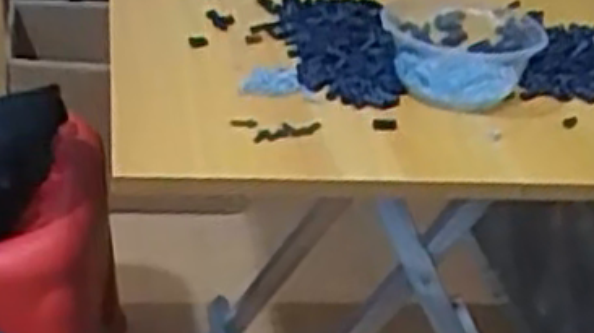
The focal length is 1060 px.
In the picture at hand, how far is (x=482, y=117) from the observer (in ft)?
2.88

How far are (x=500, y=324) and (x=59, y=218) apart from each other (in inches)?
26.88

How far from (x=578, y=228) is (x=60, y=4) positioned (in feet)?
2.81

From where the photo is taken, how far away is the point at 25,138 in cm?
101.6

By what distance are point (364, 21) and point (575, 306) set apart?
0.49m

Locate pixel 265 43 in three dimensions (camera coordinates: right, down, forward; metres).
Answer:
(-0.029, -0.112, 0.976)

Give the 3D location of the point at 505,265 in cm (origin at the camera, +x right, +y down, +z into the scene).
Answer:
(31.0, 14.7, 157.2)

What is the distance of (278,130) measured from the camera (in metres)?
0.82

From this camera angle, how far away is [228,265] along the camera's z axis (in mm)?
1493

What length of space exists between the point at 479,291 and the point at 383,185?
867 millimetres

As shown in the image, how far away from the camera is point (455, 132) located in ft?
2.84

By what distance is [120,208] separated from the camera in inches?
62.56

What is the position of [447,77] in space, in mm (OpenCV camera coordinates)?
(130, -77, 926)

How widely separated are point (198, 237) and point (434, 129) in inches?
29.03

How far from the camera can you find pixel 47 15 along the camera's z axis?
5.436 ft

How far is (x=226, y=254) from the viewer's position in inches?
59.18

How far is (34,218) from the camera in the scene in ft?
3.30
